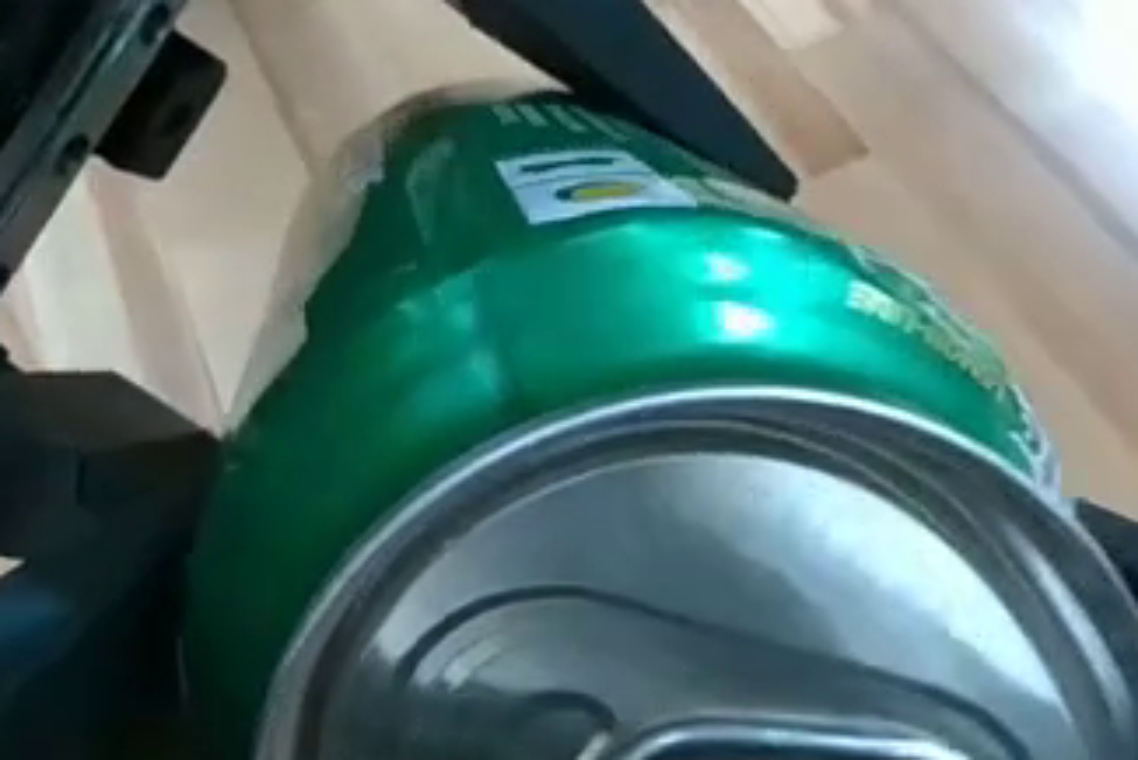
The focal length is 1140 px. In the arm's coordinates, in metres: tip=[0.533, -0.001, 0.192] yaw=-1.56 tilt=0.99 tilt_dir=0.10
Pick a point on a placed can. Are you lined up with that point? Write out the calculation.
Placed can: at (674, 677)
Going straight down, the gripper lands at: (631, 523)
Error right in the image ≈ 0.003 m
Error up in the image ≈ -0.027 m
Image right, in the arm's axes = (cos(yaw), sin(yaw)) = (cos(-1.56), sin(-1.56)) = (0.011, -1.000)
Image up, in the arm's axes = (-sin(yaw), cos(yaw)) = (1.000, 0.011)
Move = error right × image right + error up × image up = 0.003 × (0.011, -1.000) + (-0.027) × (1.000, 0.011) = (-0.027, -0.003) m
Goal = tip + move = (0.533, -0.001) + (-0.027, -0.003) = (0.506, -0.004) m
Length of the move = √((-0.027)² + (-0.003)²) = 0.027 m
Lined up (within 0.02 m)? 0.027 ≥ 0.02, so no
